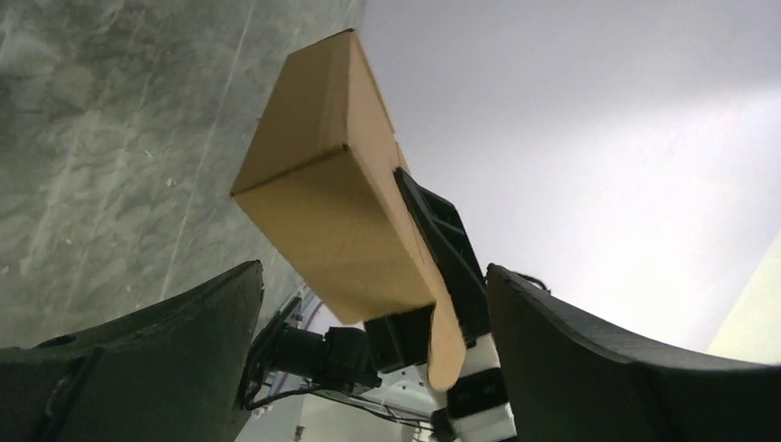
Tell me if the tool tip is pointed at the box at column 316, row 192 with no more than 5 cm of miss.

Yes

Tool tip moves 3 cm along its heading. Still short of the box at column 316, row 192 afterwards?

No

